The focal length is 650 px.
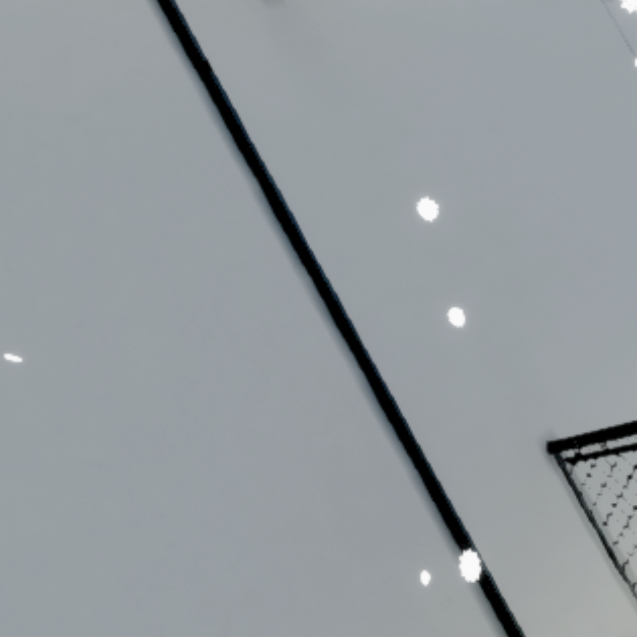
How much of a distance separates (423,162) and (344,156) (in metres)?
0.68

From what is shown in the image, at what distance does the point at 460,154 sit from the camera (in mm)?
4895

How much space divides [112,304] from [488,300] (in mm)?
2525

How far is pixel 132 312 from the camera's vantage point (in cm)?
335

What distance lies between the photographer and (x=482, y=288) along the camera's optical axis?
450 cm

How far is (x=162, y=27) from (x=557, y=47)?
3.86m

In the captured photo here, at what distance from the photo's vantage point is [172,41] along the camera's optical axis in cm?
412

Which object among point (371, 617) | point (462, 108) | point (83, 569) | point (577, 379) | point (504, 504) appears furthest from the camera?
point (462, 108)

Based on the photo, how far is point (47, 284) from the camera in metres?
3.19

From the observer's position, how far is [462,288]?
442 cm

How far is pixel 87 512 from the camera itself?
2.89 m

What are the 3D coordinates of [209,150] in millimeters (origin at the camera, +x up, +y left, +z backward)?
(997, 655, -3953)

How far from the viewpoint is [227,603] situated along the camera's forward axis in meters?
3.05

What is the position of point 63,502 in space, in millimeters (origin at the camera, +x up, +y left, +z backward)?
(-831, 1143, -2858)

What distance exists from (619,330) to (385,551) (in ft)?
9.22

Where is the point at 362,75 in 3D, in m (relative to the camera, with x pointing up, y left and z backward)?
(1.69, -0.31, -4.66)

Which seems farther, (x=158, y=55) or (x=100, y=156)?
(x=158, y=55)

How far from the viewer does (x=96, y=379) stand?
3134mm

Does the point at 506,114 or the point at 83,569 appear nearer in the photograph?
the point at 83,569

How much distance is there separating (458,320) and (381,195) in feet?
5.67

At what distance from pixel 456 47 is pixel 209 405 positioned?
3.69m

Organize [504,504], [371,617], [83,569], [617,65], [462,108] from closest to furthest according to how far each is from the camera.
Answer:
[83,569] < [371,617] < [504,504] < [462,108] < [617,65]

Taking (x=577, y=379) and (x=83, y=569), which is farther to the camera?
(x=577, y=379)
